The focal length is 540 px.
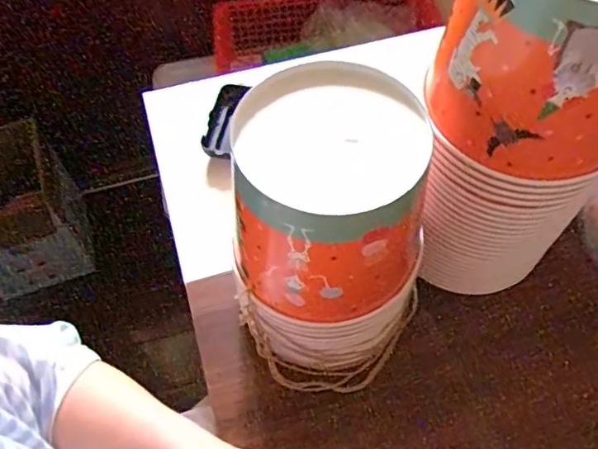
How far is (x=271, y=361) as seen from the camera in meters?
0.497

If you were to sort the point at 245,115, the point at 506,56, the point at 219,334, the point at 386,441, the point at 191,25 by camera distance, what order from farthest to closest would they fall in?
the point at 191,25 → the point at 219,334 → the point at 386,441 → the point at 245,115 → the point at 506,56

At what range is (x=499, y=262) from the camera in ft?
1.696

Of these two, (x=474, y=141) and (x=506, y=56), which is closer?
(x=506, y=56)

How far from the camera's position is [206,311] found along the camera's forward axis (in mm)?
540

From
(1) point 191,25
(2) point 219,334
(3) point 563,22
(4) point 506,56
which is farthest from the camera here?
(1) point 191,25

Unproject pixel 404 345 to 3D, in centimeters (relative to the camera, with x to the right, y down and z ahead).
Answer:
(10.0, 11.4, 50.7)

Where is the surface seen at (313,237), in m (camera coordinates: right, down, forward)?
(0.009, 0.008, 0.332)

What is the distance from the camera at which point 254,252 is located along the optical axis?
1.255 ft

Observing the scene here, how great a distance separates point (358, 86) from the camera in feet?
1.253

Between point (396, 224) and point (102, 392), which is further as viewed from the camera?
point (102, 392)

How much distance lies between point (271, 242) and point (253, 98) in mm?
101

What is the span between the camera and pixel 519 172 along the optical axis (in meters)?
0.379

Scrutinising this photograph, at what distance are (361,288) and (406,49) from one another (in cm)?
49.5

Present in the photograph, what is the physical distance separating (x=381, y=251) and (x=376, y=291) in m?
0.053

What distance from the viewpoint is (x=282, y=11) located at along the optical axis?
1.115 m

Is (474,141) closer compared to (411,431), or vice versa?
(474,141)

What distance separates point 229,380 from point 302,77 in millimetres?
287

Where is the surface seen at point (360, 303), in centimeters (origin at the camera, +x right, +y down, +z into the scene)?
(4.6, 5.9, 40.1)

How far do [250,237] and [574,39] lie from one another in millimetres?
231

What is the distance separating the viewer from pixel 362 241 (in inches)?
13.31

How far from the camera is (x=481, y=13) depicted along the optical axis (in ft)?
1.086

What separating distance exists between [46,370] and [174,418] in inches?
4.43
